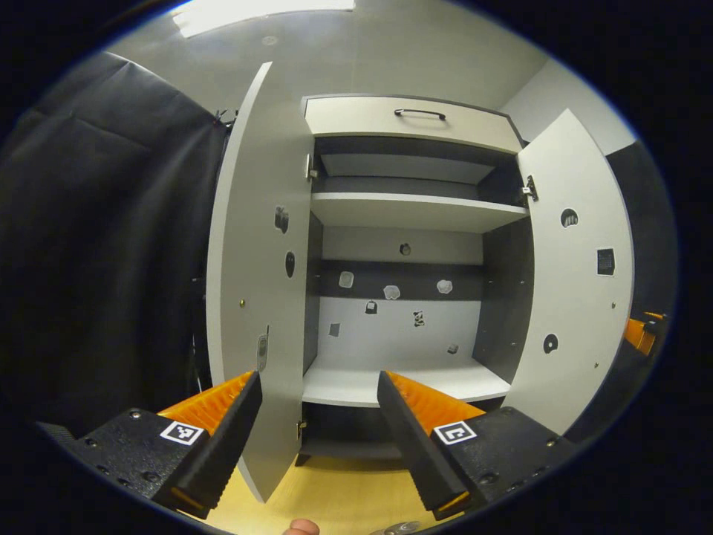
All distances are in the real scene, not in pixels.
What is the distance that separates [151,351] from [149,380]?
0.336 feet

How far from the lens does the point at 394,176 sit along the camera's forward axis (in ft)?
2.117

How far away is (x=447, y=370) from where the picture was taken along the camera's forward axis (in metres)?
0.564

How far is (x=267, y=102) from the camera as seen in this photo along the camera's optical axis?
0.633ft

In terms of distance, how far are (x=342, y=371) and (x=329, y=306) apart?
0.704ft

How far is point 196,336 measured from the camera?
631 mm

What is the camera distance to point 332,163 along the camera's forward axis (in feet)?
1.858

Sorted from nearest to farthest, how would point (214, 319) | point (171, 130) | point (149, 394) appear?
point (214, 319) < point (149, 394) < point (171, 130)

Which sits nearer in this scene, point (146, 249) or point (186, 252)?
point (146, 249)

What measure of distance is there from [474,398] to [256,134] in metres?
0.621

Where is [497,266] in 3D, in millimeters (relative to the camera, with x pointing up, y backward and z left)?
(5, -564, -384)

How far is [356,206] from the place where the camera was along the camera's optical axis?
48.0cm

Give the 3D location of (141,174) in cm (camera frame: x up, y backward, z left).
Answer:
(28.7, -38.3, 54.6)

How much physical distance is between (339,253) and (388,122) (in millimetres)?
417

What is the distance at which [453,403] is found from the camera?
93mm

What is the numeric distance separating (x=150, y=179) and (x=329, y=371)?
30.44 inches

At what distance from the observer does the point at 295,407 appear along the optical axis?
13.70 inches

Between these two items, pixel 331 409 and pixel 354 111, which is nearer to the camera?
pixel 354 111

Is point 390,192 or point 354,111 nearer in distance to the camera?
point 354,111

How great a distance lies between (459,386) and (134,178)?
39.11 inches

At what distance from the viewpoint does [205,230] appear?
0.699 metres

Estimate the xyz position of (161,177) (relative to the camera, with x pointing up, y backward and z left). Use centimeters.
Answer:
(30.1, -46.1, 54.1)

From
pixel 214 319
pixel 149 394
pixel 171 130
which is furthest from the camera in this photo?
pixel 171 130
